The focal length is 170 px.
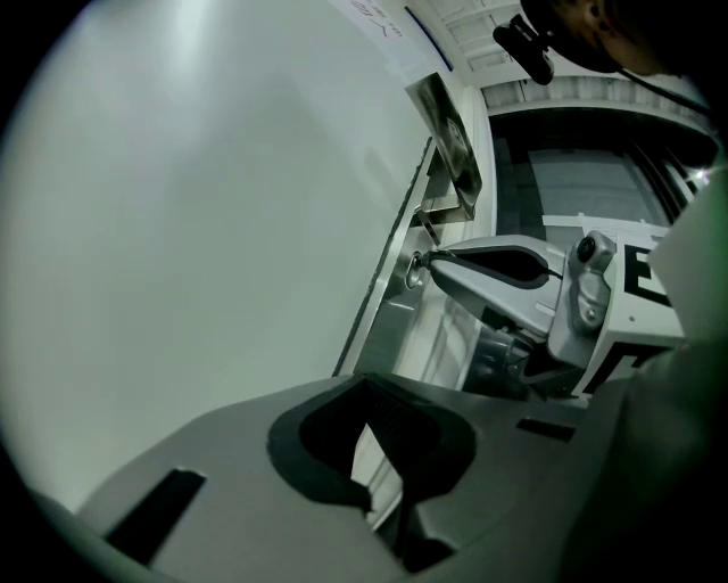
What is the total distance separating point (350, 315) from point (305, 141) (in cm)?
12.7

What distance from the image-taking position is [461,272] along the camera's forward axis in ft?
0.39

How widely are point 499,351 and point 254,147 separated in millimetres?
551

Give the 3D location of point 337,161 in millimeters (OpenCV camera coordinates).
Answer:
(-19, -93, 105)

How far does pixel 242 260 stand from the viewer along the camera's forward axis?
77 millimetres

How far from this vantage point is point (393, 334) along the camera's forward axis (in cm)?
15.4

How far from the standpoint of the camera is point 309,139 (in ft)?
0.29

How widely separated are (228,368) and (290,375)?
0.130ft

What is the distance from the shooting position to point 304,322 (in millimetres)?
106

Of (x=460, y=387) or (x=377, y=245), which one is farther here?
(x=460, y=387)

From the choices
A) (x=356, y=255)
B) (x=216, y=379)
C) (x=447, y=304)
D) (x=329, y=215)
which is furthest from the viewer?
(x=447, y=304)

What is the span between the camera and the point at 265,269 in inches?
3.38

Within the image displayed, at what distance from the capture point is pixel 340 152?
0.10 meters

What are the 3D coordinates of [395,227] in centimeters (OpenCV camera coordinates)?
(3.0, -6.0, 15.4)

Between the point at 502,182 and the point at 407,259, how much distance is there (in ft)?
2.42

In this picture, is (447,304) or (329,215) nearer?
(329,215)

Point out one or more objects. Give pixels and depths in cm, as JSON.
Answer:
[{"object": "key", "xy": [420, 261], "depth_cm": 16.5}]

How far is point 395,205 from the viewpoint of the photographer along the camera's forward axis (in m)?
0.15
